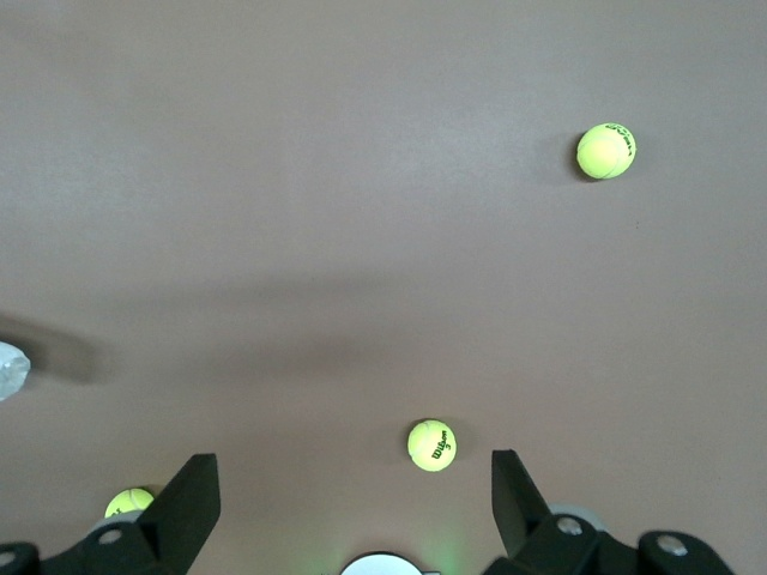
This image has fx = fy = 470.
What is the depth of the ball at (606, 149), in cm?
55.7
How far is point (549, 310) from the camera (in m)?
0.653
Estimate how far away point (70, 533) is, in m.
0.736
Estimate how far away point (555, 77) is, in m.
0.597
